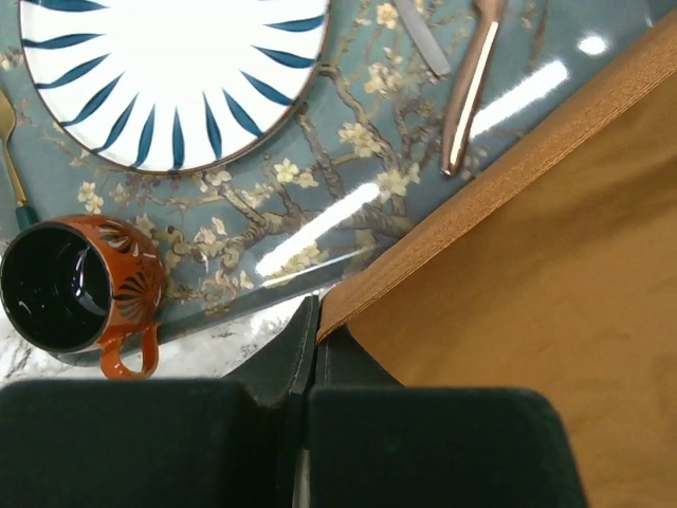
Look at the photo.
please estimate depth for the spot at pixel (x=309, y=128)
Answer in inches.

Looks like 10.3 in.

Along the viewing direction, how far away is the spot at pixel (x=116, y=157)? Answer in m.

About 0.263 m from the camera.

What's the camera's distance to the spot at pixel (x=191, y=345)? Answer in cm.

It's roughly 28.8 cm from the lens.

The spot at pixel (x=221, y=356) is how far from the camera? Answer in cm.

Its depth is about 28.5 cm.

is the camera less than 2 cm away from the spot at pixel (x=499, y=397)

No

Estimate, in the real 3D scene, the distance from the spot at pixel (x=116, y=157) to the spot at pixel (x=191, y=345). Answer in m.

They're about 0.134 m apart.

